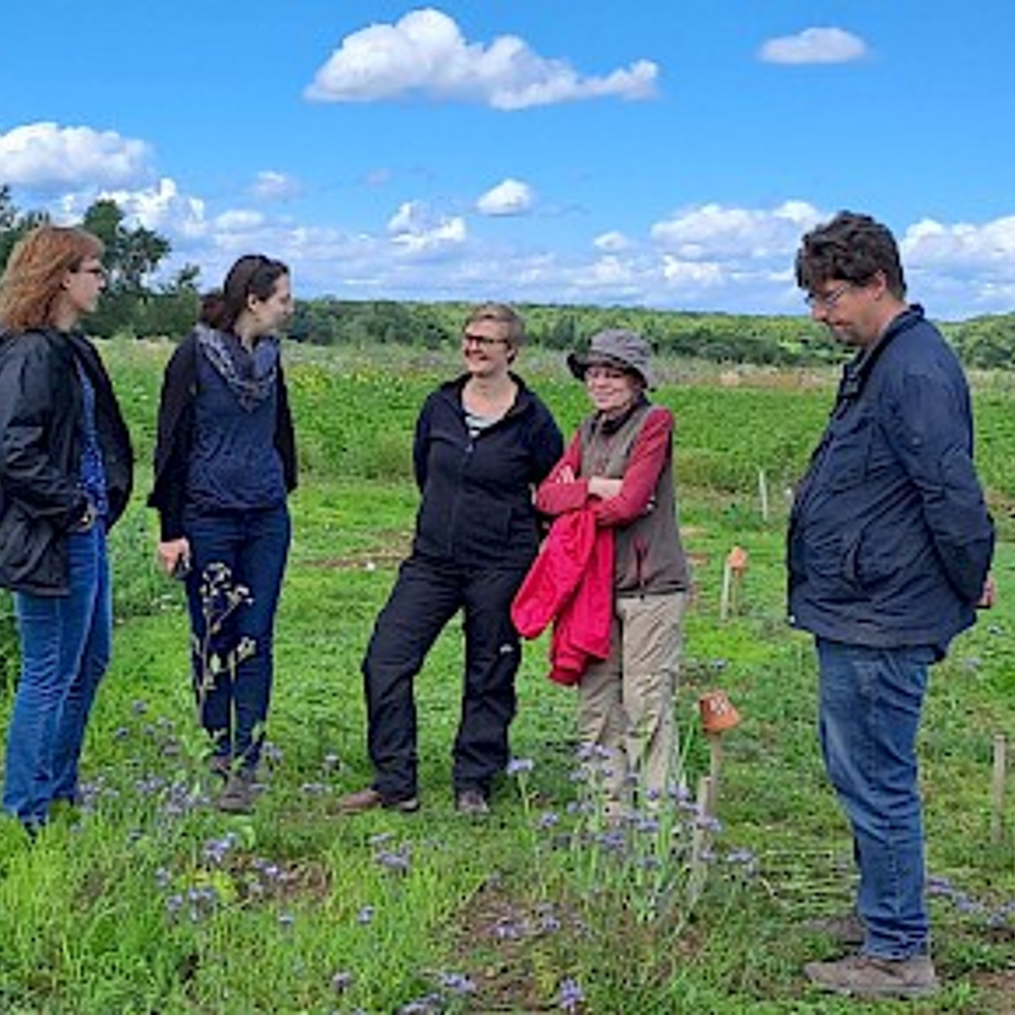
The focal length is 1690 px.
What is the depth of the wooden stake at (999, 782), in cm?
542.2
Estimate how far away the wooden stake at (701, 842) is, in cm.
427.3
